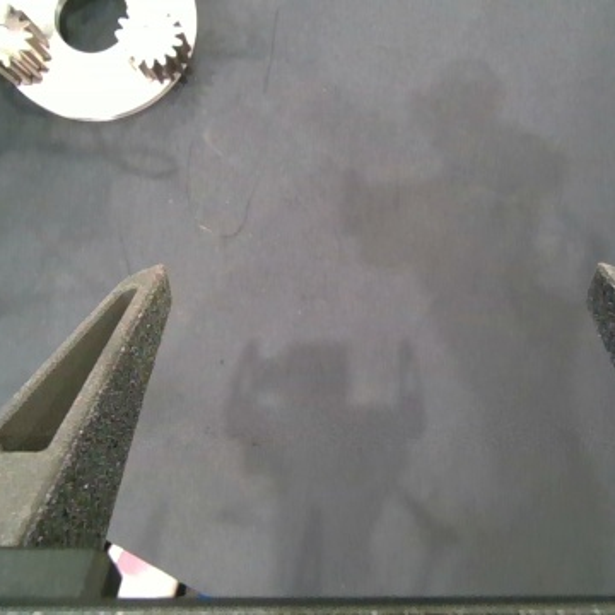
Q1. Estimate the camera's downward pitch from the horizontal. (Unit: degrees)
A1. Approx. 88 deg

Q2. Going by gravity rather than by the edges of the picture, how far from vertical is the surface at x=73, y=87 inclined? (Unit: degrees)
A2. Approx. 89 deg

